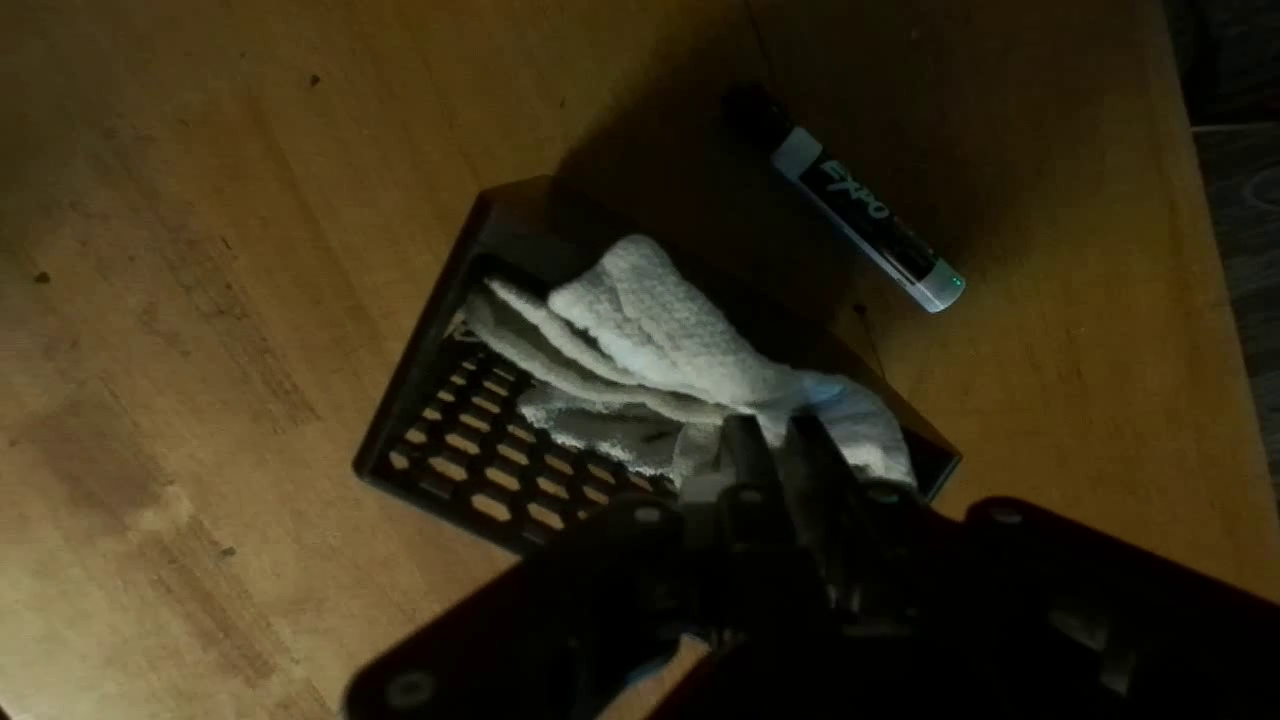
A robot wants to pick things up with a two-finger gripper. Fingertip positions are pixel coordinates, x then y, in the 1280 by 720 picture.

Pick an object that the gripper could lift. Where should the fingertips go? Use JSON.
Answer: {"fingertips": [[764, 235], [910, 153]]}

